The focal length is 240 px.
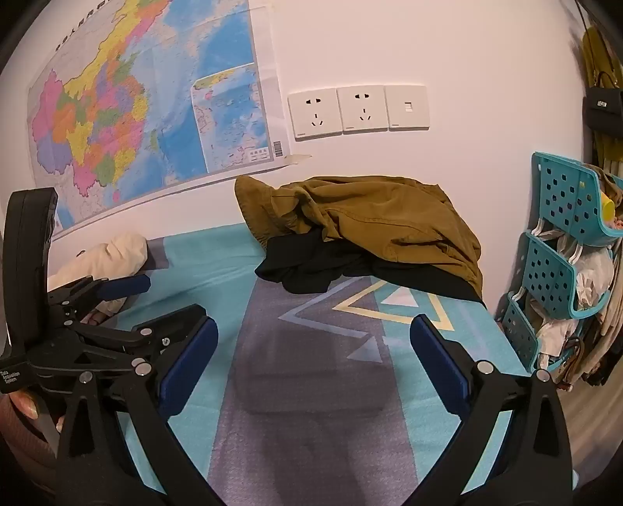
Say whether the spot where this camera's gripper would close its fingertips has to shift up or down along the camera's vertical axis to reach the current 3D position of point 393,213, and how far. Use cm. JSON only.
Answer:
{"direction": "up", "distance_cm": 8.8}

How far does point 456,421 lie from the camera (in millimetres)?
128

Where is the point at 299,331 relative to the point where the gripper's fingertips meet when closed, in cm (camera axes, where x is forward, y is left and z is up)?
(12.5, 1.6, -4.8)

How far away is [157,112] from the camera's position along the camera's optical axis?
0.34 m

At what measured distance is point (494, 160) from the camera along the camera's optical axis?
0.36 metres

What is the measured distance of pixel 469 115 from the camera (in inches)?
13.04

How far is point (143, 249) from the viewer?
1.479 feet

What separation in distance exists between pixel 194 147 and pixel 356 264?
36.5cm

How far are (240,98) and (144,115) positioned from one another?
0.22 metres

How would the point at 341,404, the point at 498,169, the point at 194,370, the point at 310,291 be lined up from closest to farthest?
the point at 194,370, the point at 341,404, the point at 310,291, the point at 498,169

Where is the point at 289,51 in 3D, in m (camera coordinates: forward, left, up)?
(0.302, 0.040, 0.352)

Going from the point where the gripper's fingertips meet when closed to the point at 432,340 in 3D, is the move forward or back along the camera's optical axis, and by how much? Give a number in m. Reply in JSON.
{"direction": "back", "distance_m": 0.039}

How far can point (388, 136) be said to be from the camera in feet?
1.22

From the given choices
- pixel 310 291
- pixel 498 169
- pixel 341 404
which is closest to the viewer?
pixel 341 404

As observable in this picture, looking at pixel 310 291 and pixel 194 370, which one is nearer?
pixel 194 370

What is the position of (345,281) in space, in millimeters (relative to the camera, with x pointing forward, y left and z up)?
(322, -44, -37)

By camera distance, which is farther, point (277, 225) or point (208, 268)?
point (208, 268)

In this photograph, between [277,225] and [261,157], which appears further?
[261,157]

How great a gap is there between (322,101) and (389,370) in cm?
40.2

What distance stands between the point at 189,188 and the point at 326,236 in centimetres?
30.7

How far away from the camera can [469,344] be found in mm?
187

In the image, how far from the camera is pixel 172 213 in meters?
0.45

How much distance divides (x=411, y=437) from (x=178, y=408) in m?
0.16

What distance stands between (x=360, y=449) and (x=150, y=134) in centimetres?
58.4

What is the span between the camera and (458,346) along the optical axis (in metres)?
0.08

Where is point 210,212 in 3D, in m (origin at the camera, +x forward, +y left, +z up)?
(0.451, 0.209, 0.085)

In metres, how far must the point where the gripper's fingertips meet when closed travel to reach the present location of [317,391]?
0.10
